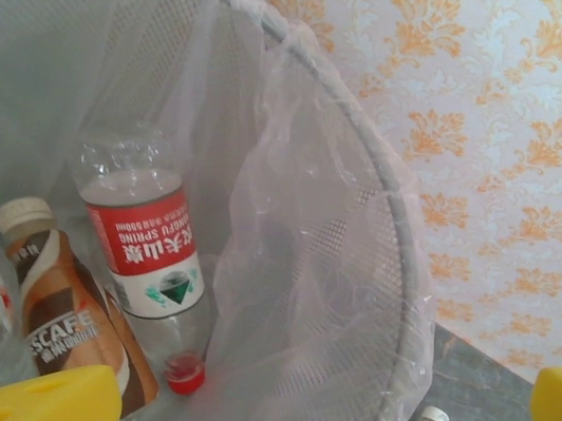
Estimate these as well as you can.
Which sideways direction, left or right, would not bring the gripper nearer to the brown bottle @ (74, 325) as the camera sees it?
right

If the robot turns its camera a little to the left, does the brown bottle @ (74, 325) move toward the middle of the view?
yes

